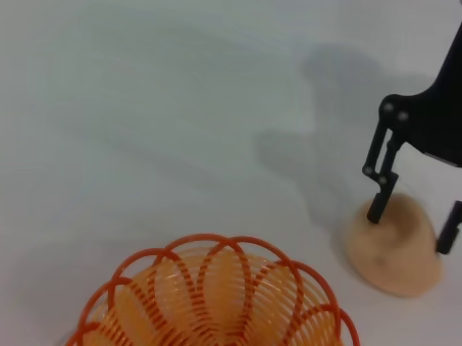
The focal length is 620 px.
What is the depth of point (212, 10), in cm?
66.3
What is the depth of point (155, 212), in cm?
41.6
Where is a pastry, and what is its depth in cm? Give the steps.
Pixel: (397, 259)
Endpoints: (347, 259), (435, 237)
Size in pixels = sqrt((435 - 347)**2 + (259 - 237)**2) = 91 px
Real size ~ 5.6 cm
Depth = focal length * real size / size in pixels = 620 * 5.6 / 91 = 38.2 cm
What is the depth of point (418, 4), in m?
0.75
